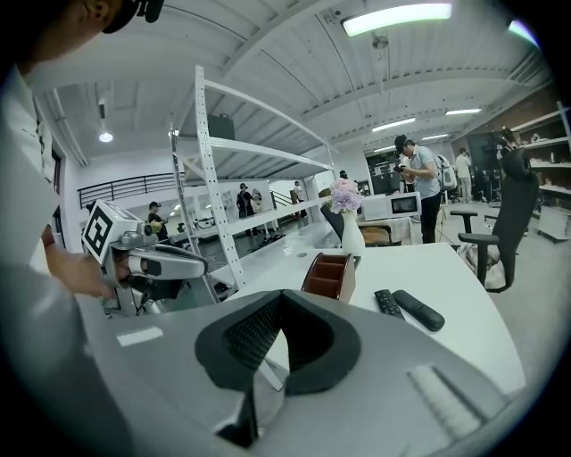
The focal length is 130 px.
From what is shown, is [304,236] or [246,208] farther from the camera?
[246,208]

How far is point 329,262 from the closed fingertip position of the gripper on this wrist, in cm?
32.5

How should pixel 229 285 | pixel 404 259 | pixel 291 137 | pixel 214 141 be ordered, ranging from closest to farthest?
pixel 404 259 → pixel 214 141 → pixel 229 285 → pixel 291 137

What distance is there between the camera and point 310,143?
71.55 inches

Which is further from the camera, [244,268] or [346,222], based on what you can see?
[244,268]

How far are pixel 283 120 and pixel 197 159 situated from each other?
3.077 ft

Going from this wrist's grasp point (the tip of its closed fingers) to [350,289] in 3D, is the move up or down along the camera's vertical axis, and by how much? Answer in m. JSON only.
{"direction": "down", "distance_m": 0.128}

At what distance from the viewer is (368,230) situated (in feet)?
4.431

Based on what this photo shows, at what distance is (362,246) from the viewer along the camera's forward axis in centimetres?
53.4

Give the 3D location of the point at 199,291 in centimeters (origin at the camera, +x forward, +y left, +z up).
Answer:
(155.5, 113.8, -92.5)

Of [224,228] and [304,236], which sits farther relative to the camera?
[304,236]

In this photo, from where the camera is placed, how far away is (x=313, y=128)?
10.386 ft

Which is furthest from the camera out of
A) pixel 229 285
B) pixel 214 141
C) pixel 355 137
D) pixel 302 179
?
pixel 355 137

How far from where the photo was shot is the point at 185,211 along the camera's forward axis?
0.891 metres

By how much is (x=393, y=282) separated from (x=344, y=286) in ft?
0.636

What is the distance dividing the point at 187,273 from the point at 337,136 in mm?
5181

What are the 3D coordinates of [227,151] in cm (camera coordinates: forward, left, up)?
(69.5, 32.3, 41.8)

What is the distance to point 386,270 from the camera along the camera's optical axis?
0.392 metres

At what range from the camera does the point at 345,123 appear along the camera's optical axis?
3.076 metres

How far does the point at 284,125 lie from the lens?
1220mm

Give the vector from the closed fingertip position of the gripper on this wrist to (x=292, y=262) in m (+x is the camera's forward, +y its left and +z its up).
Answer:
(0.570, -0.054, -0.149)

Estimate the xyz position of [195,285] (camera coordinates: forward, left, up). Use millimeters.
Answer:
(1718, 1307, -925)

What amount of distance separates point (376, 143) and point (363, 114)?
2256 mm

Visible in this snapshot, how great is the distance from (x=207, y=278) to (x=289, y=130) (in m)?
1.681

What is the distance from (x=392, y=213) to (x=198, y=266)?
1692 mm

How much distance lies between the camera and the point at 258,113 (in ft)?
3.093

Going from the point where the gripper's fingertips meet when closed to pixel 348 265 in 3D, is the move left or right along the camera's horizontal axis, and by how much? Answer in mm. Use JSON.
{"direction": "right", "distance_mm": 173}
